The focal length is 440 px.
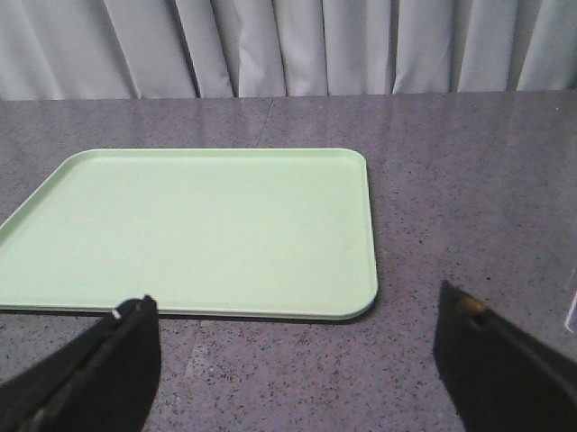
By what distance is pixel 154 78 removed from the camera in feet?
2.43

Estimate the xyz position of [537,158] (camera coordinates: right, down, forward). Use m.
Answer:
(0.296, -0.055, 0.525)

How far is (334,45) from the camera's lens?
67.8 centimetres

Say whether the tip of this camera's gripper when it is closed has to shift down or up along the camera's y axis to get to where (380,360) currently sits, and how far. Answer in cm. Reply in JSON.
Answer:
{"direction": "down", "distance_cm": 7.8}

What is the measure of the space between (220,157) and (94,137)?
214 mm

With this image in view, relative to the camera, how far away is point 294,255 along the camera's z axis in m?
0.41

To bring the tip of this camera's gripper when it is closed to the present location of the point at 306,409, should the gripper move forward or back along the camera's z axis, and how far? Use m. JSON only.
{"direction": "forward", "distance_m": 0.175}

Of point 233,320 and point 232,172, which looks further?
point 232,172

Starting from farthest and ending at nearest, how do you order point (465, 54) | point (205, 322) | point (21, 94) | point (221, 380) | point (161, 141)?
1. point (21, 94)
2. point (465, 54)
3. point (161, 141)
4. point (205, 322)
5. point (221, 380)

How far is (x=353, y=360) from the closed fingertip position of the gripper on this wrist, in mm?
222

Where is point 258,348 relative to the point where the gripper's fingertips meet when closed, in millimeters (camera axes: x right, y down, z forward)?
(-23, 75, 215)

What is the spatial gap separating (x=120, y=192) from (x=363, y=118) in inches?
13.73

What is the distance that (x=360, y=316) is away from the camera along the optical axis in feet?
1.15

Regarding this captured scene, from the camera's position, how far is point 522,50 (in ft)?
2.17

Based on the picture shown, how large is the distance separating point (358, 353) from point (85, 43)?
655 millimetres

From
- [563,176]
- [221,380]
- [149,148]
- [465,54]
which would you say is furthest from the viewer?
[465,54]

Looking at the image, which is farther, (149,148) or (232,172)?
(149,148)

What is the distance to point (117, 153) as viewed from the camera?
0.57m

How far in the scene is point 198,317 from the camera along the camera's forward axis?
0.36 m

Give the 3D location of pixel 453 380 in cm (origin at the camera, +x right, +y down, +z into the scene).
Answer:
(3.9, 4.1, 10.5)

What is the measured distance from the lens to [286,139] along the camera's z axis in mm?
600

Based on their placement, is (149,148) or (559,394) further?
(149,148)

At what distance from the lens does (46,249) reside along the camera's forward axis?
0.43 m

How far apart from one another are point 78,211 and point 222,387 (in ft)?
0.90

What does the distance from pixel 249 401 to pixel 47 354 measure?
16.3 centimetres

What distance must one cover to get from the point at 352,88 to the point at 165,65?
1.004 ft

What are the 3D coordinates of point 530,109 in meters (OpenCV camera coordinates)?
(0.346, -0.136, 0.632)
